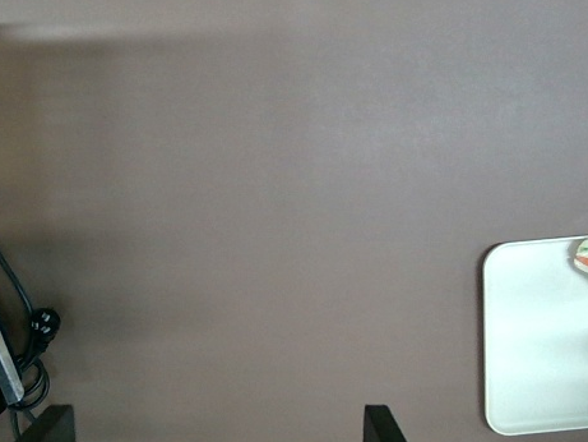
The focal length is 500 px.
[request] Tell me the distance between the camera and the spot at (x=129, y=194). In centimetres, please.
[reply] 57.3
[request] Find the depth of the spot at (x=443, y=99). In centimetres, please.
[reply] 59.3
[request] What's the camera's distance to the spot at (x=93, y=65)? In centimetres, please.
[reply] 55.4
[request] Quick sanity check: the spot at (x=132, y=174) more than 80 cm out from the camera?
[reply] No.
[request] Work out how far the spot at (x=532, y=377) is from the camera's viewpoint. In centimetres, please.
[reply] 64.5
[request] Quick check: how far is the spot at (x=357, y=84) from the spot at (x=129, y=194)? In centimetres, please.
[reply] 29.5
